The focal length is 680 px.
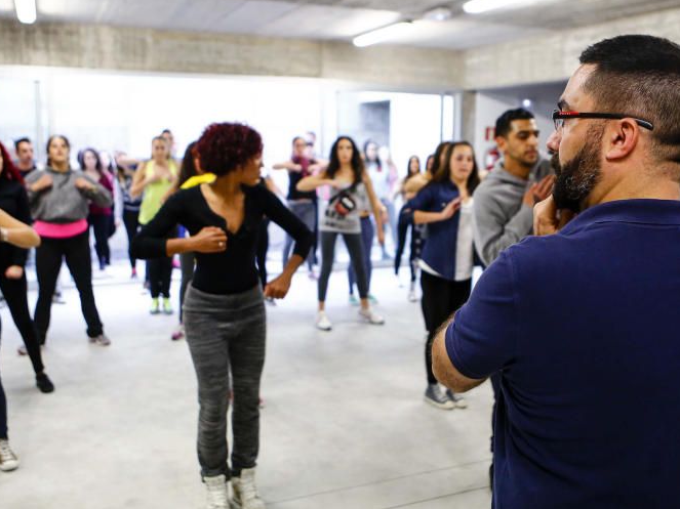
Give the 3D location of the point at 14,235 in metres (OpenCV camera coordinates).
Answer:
(-1.70, -0.10, 3.63)

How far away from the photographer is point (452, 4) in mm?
6936

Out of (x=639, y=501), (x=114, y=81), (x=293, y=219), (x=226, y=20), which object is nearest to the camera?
(x=639, y=501)

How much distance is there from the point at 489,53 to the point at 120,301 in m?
6.17

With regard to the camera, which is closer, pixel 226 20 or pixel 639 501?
pixel 639 501

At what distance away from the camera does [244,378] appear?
3.08m

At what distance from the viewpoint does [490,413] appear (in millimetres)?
4282

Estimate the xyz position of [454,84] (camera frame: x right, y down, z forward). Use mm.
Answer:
(1777, -2627, 10393)

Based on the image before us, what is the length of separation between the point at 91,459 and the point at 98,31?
613 cm

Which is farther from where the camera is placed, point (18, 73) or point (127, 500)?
point (18, 73)

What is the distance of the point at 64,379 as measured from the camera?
5014 mm

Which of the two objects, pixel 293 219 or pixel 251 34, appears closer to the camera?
pixel 293 219

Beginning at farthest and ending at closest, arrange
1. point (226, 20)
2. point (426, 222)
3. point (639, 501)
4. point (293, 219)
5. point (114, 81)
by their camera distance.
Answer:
1. point (114, 81)
2. point (226, 20)
3. point (426, 222)
4. point (293, 219)
5. point (639, 501)

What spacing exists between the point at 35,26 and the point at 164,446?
20.3 feet

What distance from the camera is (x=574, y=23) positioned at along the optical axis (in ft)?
25.8

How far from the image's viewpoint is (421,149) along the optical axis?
12003 mm

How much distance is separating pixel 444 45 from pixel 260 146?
751cm

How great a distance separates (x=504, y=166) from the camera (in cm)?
336

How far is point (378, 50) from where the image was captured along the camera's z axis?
9820 mm

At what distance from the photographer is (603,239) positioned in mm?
1003

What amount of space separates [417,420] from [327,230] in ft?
8.58

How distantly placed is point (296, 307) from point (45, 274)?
269cm

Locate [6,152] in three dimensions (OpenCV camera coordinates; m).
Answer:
(-2.26, -0.70, 4.71)
